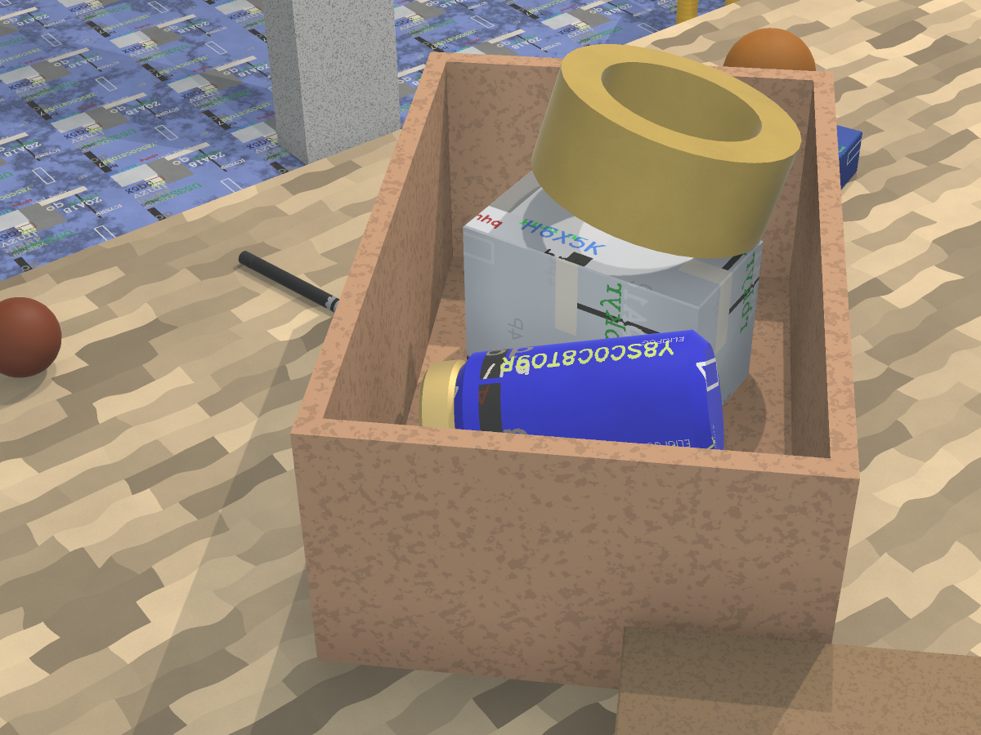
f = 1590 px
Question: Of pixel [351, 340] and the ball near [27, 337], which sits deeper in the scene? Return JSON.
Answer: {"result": "ball near [27, 337]"}

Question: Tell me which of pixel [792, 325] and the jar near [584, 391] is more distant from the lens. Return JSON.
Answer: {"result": "pixel [792, 325]"}

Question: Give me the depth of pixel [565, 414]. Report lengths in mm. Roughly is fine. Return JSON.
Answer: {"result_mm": 630}

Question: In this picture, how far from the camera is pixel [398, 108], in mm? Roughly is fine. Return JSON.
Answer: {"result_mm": 2370}

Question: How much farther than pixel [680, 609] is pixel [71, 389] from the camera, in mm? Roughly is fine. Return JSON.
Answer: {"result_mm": 188}

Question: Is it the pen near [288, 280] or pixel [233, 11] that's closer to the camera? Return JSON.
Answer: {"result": "pen near [288, 280]"}

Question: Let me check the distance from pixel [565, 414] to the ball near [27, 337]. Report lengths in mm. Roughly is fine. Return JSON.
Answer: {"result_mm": 289}

